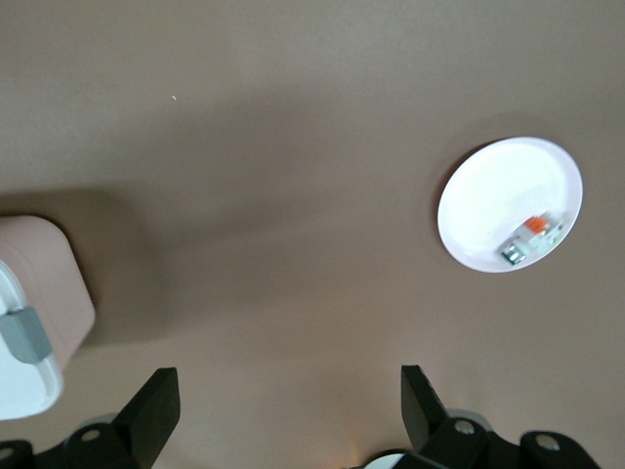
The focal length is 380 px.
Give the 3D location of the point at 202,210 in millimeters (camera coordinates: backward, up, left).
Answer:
(-511, 34, 152)

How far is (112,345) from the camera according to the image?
60.4 cm

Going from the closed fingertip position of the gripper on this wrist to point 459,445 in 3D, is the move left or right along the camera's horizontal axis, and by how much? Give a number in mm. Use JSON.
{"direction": "right", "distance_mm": 48}

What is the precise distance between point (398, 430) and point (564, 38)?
646 millimetres

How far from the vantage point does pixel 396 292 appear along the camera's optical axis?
22.16 inches

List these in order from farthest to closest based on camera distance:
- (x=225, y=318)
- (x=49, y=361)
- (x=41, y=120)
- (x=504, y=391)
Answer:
1. (x=504, y=391)
2. (x=225, y=318)
3. (x=41, y=120)
4. (x=49, y=361)

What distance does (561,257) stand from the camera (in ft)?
1.77

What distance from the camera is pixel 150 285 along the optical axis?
55.9 cm

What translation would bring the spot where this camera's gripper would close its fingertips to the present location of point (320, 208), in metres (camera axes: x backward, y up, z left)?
(-0.346, 0.097, -0.019)

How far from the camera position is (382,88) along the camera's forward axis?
1.475 feet

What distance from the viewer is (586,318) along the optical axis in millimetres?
583

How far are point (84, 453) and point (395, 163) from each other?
449mm

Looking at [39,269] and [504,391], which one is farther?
[504,391]

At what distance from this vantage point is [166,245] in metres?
0.53

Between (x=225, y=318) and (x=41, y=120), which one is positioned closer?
(x=41, y=120)

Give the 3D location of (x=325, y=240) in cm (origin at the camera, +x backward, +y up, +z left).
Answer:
(-52.9, -0.7, -1.5)

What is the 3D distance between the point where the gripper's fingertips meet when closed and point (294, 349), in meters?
0.46

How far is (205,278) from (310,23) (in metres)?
0.36

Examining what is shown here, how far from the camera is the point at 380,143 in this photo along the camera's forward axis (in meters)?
0.48

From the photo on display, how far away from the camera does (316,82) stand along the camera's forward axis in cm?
44.7

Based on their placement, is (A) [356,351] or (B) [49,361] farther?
(A) [356,351]

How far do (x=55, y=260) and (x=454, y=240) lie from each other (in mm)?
525

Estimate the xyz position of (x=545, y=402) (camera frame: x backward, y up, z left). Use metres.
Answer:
(-0.654, -0.290, -0.403)

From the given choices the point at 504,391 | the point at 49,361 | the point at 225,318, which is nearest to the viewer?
the point at 49,361

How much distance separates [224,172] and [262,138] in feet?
0.22

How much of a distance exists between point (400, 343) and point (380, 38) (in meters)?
0.44

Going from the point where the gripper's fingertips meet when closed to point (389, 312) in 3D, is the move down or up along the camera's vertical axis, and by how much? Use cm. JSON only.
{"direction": "down", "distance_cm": 5.7}
